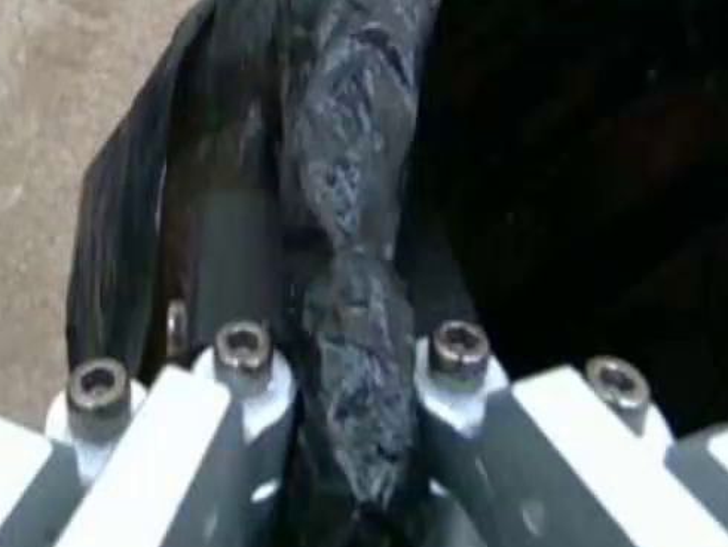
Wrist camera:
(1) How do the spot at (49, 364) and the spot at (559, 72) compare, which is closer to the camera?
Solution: Should be the spot at (559, 72).
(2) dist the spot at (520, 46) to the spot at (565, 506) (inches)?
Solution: It's about 5.8 inches.
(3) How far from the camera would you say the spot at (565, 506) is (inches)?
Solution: 3.2 inches or so.
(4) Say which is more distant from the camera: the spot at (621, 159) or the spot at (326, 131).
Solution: The spot at (621, 159) is further away.
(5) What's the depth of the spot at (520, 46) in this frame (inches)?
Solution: Estimated at 8.4 inches.
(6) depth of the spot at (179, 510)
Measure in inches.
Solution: Depth: 2.9 inches.
